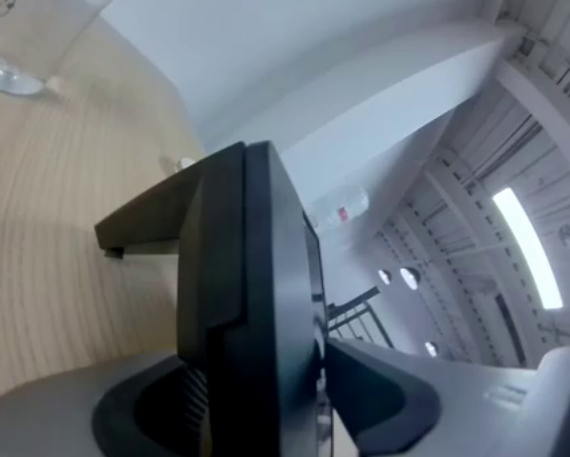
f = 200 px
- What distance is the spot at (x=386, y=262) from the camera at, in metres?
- 5.094 metres
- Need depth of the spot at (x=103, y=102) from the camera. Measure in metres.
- 0.131 metres
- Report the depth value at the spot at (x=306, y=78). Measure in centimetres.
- 73.6 centimetres
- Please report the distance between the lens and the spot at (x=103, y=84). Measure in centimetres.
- 14.2 centimetres
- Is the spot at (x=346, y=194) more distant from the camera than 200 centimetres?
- nope
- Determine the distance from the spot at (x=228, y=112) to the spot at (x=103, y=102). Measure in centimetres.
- 66.4 centimetres
